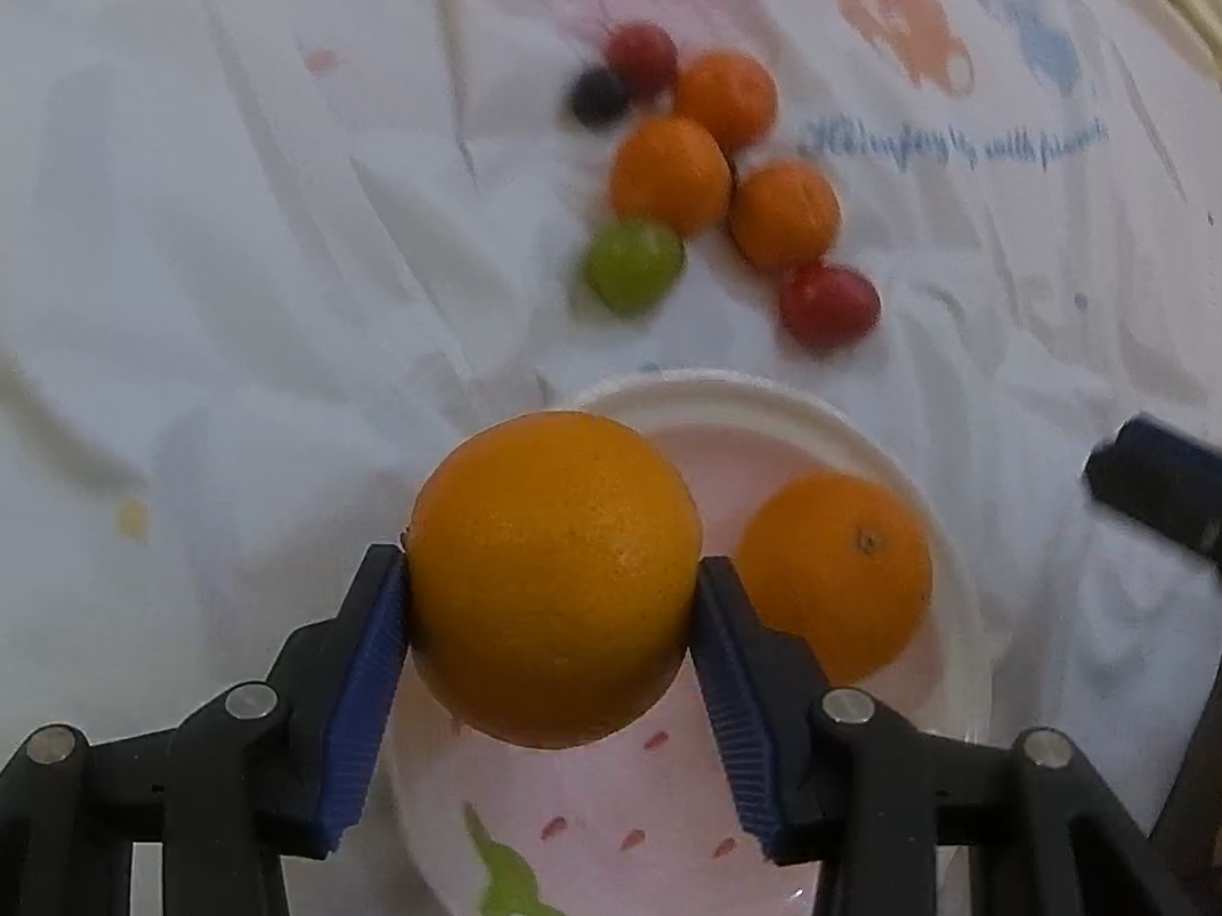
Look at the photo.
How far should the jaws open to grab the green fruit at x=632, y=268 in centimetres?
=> 3.0 centimeters
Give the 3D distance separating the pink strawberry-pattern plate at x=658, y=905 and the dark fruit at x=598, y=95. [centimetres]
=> 27.6 centimeters
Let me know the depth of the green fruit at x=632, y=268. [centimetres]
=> 21.8 centimeters
